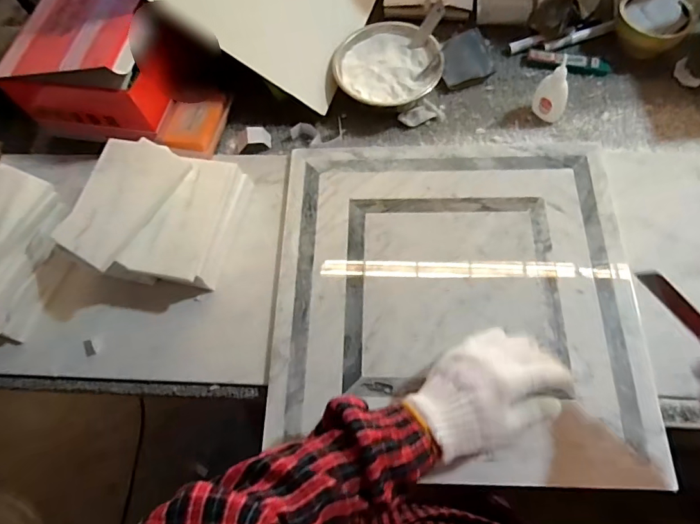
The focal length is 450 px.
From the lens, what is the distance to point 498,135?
1.986 feet

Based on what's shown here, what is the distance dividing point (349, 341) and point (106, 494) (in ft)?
3.55

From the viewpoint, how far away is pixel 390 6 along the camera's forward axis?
0.69 m

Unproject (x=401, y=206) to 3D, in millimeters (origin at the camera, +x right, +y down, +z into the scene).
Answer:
(64, -68, 553)

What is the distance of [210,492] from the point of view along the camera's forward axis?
301 millimetres

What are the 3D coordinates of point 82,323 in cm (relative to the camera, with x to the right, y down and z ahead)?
(-30.7, 7.1, 52.7)

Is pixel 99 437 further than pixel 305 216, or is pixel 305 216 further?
pixel 99 437

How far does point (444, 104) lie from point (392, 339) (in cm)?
34.8

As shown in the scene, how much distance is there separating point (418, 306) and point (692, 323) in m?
0.25

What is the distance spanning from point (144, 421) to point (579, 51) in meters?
1.31

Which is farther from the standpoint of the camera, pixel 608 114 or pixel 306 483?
pixel 608 114

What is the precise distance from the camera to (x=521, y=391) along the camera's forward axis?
1.267 ft

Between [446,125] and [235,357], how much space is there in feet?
1.34

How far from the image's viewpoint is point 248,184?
0.58 m

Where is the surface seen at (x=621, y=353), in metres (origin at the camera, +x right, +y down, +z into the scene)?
(0.284, 0.096, 0.462)

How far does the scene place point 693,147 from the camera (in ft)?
1.86

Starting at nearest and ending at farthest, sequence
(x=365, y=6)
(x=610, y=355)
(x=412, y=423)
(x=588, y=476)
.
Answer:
1. (x=412, y=423)
2. (x=588, y=476)
3. (x=610, y=355)
4. (x=365, y=6)

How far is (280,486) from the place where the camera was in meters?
0.33

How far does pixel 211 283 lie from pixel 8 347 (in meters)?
0.24

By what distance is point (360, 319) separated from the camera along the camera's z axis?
1.651 feet

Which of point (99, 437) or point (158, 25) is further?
point (99, 437)

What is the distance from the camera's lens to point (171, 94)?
628 mm

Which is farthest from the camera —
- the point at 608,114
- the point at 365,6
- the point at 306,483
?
the point at 365,6
